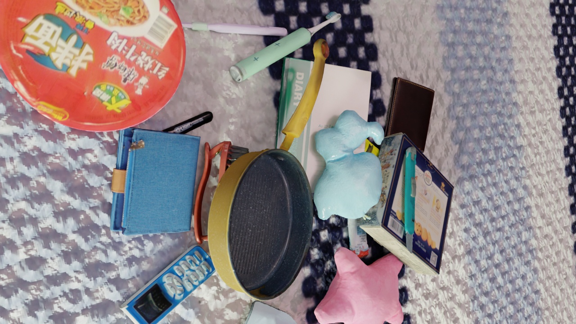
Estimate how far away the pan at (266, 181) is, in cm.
55.9
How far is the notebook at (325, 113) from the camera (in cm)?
65.9
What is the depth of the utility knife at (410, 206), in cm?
66.3
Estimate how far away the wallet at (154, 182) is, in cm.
53.1
